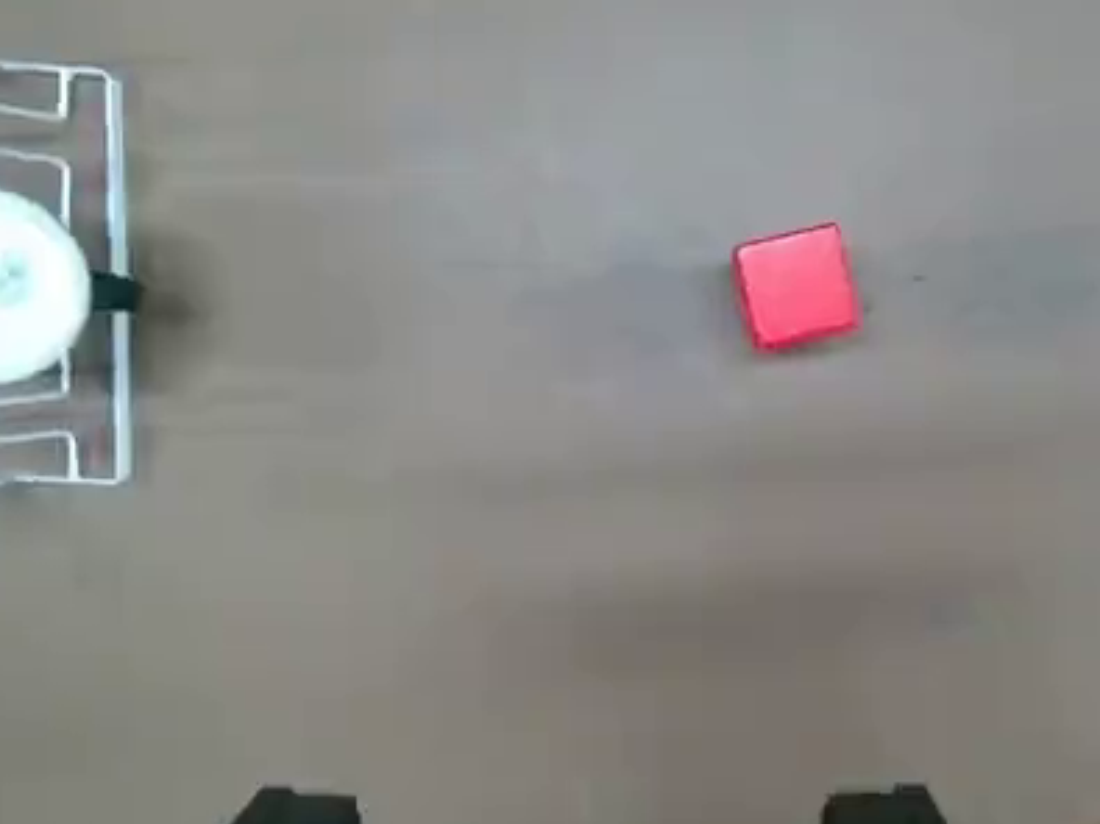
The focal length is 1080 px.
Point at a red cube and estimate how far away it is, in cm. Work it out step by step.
Pixel: (797, 285)
Opposite edges: (740, 302), (851, 274)
Span in pixels = sqrt((851 - 740)**2 + (302 - 274)**2) = 114 px
Real span ~ 5.2 cm
Distance = focal length * real span / span in pixels = 1080 * 5.2 / 114 = 49.3 cm
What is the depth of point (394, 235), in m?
0.595
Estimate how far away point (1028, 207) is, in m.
0.586
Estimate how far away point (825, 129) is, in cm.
58.1
